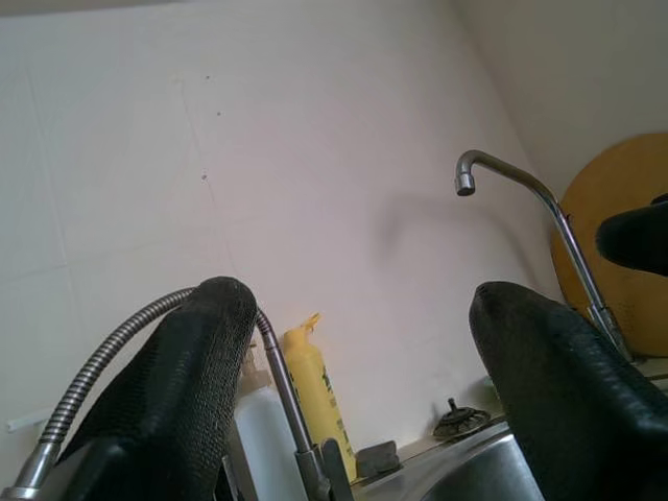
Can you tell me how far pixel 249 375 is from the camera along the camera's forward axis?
486 millimetres

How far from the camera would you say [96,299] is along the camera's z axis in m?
0.502

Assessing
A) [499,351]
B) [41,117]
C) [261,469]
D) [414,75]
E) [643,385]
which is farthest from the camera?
[414,75]

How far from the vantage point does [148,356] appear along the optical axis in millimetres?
65

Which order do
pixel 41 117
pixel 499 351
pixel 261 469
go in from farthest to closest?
1. pixel 41 117
2. pixel 261 469
3. pixel 499 351

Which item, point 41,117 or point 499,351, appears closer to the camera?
point 499,351

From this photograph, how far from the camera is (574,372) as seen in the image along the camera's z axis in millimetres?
64

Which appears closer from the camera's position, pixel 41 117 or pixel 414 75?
pixel 41 117

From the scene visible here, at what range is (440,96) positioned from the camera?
31.86 inches

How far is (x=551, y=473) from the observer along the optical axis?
70mm

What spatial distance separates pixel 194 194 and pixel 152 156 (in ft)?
0.260

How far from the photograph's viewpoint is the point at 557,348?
68 millimetres

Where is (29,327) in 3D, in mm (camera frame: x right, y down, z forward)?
(-346, 85, 477)

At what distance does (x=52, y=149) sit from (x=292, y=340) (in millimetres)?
397

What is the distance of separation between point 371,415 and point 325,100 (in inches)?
20.15

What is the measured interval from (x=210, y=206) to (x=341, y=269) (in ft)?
0.650

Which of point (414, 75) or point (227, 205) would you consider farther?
point (414, 75)

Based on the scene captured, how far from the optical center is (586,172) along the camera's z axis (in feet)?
2.181

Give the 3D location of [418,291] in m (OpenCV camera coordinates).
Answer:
(0.116, 0.058, 0.614)

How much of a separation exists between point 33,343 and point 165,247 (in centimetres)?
17.5

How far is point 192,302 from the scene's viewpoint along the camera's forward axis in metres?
0.082

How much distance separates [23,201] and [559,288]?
765 millimetres

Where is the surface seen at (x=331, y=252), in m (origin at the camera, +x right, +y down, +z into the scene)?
(-0.008, 0.001, 0.598)
